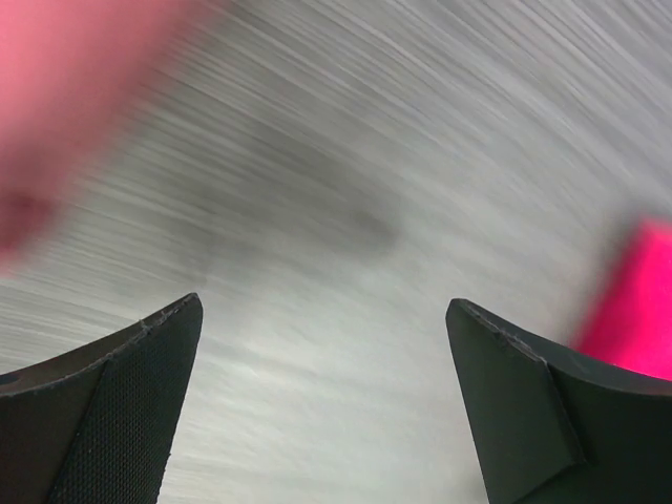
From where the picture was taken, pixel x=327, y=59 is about 13.9 centimetres away.
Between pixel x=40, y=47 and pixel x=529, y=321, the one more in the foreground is pixel x=40, y=47.
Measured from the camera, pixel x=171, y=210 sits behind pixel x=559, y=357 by 5.7 centimetres.
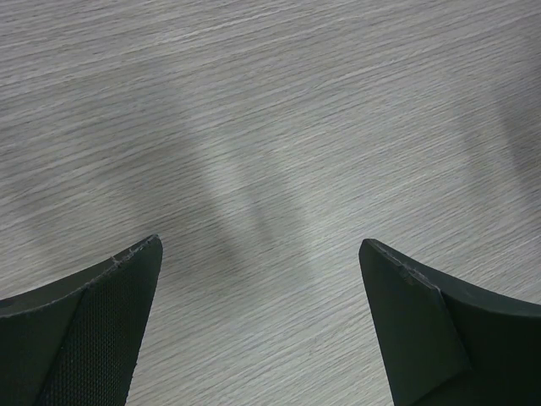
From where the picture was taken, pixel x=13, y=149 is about 17.2 centimetres away.
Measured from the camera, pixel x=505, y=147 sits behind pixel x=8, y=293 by 8.5 centimetres.
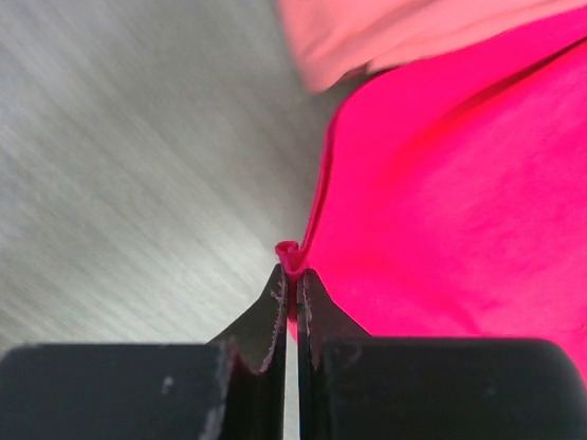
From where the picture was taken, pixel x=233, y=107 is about 20.4 centimetres away.
